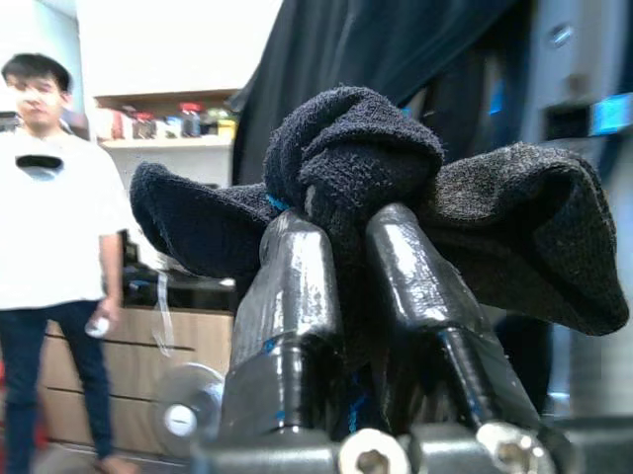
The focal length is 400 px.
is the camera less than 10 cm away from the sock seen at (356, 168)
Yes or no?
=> yes
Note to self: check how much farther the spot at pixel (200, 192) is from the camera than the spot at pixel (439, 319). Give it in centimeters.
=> 4.2 cm
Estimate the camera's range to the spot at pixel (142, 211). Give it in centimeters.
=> 11.1 cm
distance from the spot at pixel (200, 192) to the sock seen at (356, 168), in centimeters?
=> 4.1 cm
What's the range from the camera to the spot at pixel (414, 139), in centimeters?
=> 8.7 cm
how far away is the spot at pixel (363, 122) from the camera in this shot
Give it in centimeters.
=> 8.7 cm
